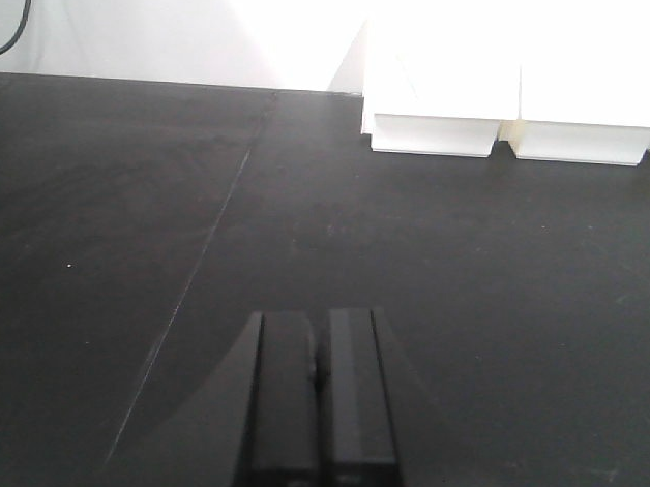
The camera is separated from the surface at (326, 226) by 43.3 centimetres.
Between the surface at (419, 285) and the surface at (260, 220), the lens is nearest to the surface at (419, 285).
Of the surface at (349, 386) and the surface at (362, 179), the one sitting further away is the surface at (362, 179).
In camera coordinates, the surface at (232, 184) has a depth of 48.8 centimetres.
The surface at (110, 292) has a depth from the camera of 35.3 centimetres.
A straight line from the surface at (232, 184) to the surface at (362, 179) would be 12.9 centimetres long.
